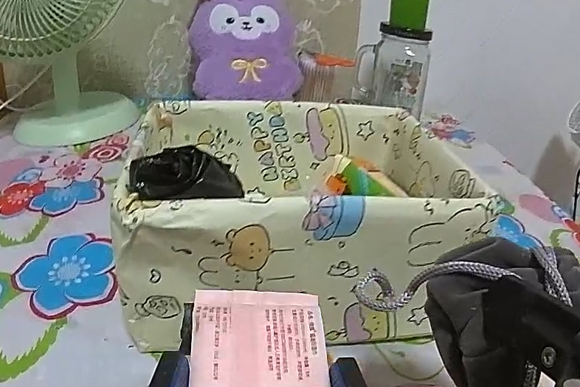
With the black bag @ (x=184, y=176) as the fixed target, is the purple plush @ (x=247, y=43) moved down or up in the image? down
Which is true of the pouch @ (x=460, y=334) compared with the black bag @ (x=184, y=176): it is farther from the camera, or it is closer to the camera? closer
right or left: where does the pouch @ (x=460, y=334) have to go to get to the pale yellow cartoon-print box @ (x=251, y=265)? left
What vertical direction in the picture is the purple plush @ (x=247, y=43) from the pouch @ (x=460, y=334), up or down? up
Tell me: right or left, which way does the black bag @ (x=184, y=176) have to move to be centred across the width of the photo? right
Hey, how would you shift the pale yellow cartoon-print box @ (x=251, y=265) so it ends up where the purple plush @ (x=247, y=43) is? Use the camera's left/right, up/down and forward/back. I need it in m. left by 0.008; up by 0.265; forward by 0.322
